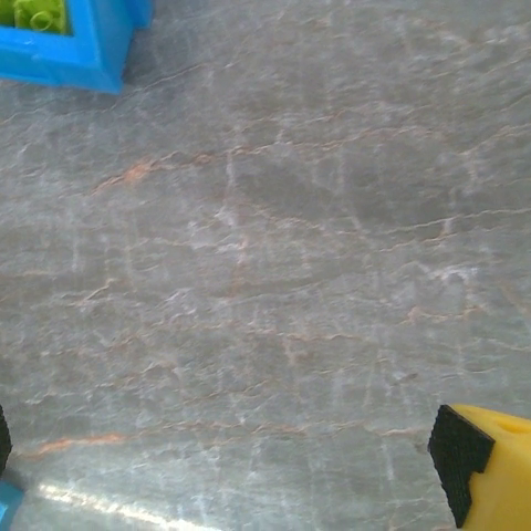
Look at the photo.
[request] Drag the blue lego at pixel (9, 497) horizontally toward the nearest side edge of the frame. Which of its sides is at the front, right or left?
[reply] left
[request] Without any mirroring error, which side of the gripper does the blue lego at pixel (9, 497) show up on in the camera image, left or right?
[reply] left
